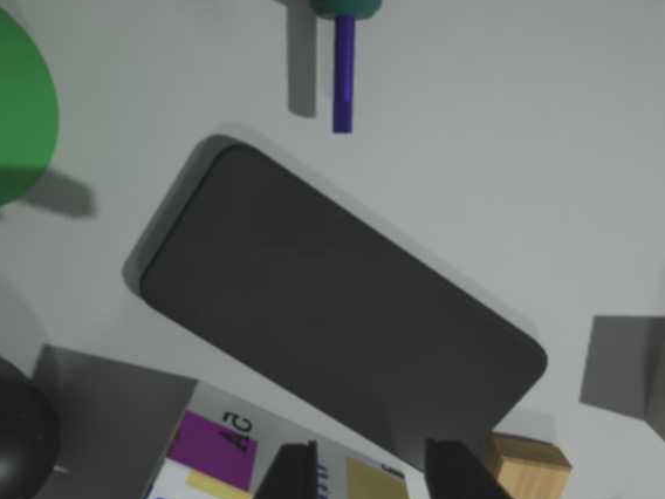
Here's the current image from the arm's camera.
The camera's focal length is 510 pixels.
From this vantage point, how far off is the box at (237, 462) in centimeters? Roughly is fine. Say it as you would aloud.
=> seventeen centimetres
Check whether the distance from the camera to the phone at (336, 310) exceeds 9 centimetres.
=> yes
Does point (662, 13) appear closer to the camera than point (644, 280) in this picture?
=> yes
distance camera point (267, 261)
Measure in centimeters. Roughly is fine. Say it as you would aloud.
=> eighteen centimetres
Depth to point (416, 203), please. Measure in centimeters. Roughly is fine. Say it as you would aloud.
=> nineteen centimetres
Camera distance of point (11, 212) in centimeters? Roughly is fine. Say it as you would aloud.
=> eighteen centimetres
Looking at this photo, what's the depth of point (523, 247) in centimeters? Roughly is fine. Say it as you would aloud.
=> nineteen centimetres
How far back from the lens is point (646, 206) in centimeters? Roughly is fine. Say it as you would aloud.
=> nineteen centimetres
